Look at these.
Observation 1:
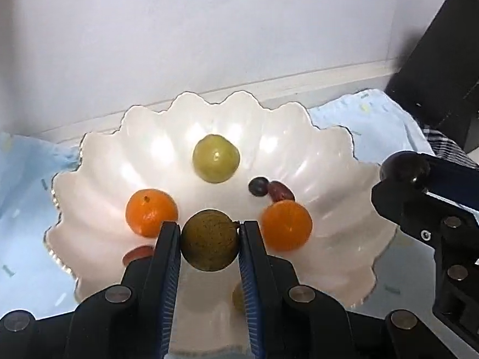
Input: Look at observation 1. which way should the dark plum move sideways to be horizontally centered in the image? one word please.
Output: left
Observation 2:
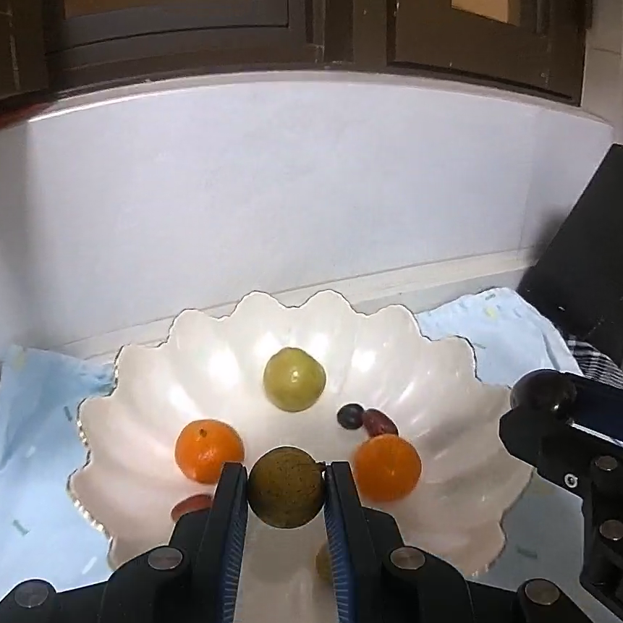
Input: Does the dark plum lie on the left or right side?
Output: right
